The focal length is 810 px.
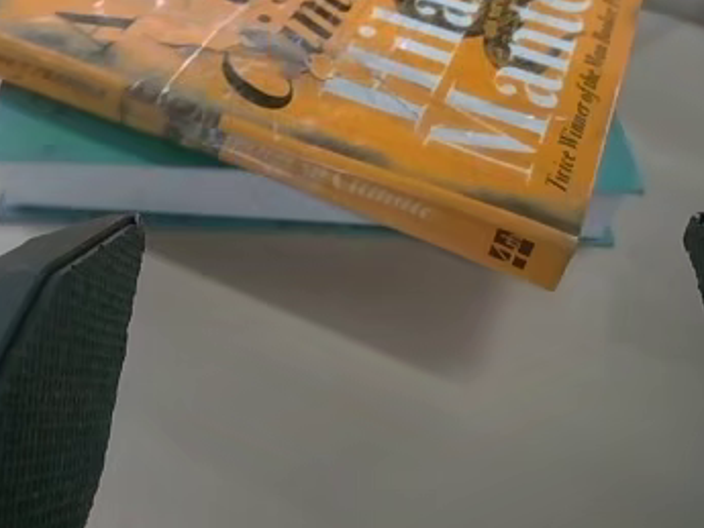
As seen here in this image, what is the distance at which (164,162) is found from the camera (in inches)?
11.36

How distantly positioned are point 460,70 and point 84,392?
0.245 metres

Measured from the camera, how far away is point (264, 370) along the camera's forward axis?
278mm

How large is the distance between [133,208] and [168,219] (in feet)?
0.047

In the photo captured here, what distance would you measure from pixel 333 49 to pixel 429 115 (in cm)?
4.8

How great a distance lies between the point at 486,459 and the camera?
10.63 inches

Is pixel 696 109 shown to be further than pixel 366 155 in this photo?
Yes

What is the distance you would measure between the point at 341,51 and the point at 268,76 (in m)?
0.032

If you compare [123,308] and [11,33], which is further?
[11,33]

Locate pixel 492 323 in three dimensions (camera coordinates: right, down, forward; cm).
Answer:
(5.2, 2.2, 30.6)

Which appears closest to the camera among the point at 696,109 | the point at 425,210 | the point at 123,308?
the point at 123,308

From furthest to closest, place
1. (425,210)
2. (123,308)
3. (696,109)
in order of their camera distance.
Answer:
(696,109)
(425,210)
(123,308)

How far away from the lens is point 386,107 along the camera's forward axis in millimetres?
285

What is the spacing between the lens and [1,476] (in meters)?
0.065

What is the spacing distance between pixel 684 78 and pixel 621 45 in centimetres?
11.5

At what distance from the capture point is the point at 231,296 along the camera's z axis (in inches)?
11.59

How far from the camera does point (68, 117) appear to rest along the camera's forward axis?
0.967 ft

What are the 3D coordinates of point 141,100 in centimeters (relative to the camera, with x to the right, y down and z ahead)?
(-7.4, -5.7, 27.7)

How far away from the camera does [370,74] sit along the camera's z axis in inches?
11.63

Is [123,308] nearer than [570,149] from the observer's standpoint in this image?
Yes

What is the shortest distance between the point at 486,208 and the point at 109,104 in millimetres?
138

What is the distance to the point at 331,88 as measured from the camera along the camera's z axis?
0.289 m

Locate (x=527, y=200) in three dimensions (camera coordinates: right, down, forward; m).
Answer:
(0.058, -0.021, 0.265)
